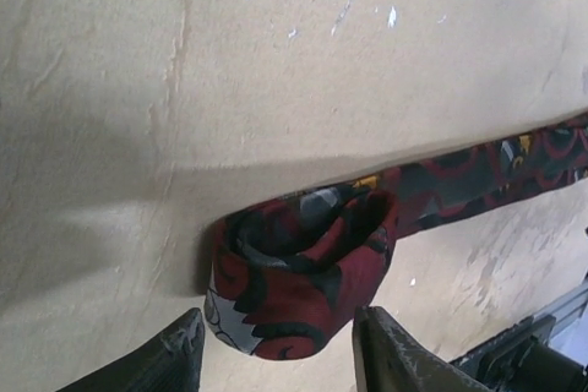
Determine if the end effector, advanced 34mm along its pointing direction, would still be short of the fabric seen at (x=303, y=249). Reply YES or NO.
YES
